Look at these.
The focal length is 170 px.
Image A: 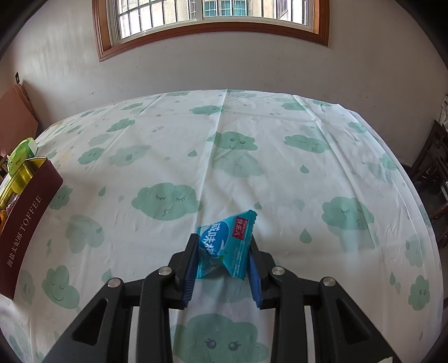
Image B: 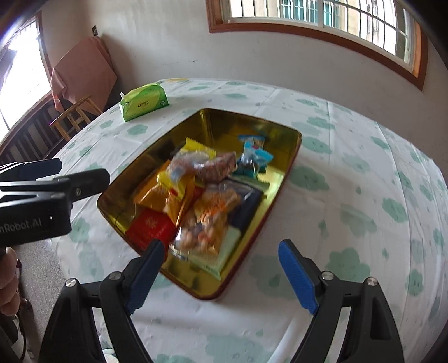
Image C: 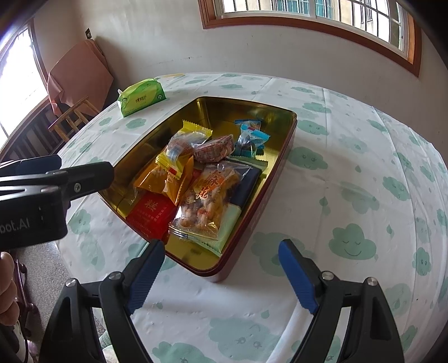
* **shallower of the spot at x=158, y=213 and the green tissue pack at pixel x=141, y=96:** spot at x=158, y=213
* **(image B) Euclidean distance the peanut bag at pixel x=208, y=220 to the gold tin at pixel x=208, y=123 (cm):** 20
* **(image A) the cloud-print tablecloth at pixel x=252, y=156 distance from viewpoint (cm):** 20
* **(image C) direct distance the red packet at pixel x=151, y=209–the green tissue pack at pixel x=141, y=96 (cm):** 36
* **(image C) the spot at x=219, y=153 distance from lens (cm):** 20
